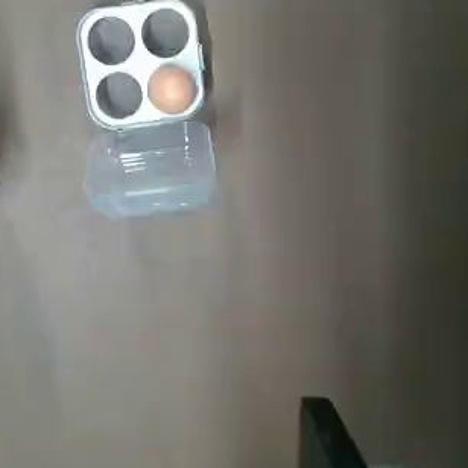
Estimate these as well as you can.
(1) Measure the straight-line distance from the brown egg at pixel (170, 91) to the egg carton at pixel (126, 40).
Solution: 6.9 cm
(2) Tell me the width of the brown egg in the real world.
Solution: 3.9 cm
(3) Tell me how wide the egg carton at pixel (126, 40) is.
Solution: 10.4 cm
